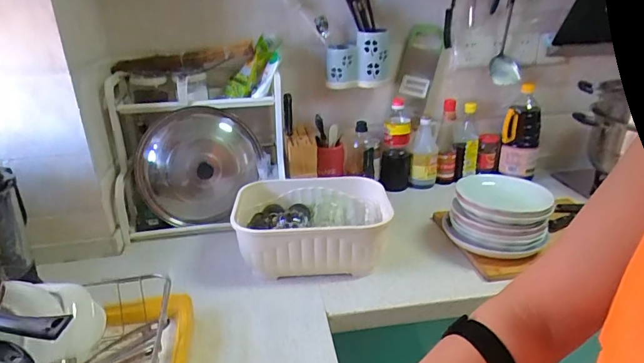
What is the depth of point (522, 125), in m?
1.251
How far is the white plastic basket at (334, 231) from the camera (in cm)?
97.9
